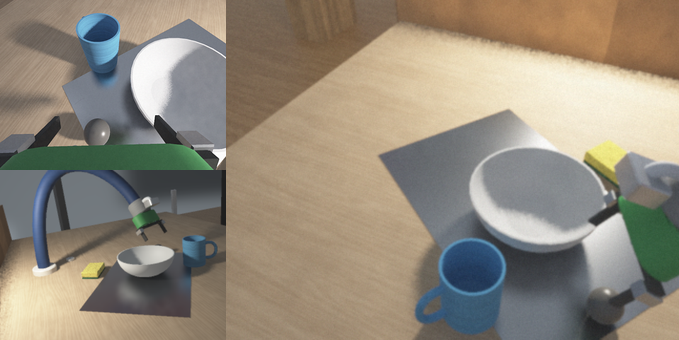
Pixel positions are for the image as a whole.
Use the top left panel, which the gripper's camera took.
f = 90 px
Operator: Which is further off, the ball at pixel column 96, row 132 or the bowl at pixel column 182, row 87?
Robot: the bowl
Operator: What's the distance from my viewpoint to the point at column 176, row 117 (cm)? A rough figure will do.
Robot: 18 centimeters
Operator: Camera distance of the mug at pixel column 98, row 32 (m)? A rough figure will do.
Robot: 0.20 meters
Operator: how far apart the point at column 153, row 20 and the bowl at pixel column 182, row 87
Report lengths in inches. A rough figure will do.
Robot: 9 inches
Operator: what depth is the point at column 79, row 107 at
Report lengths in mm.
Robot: 189 millimeters
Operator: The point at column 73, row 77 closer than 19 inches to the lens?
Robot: yes
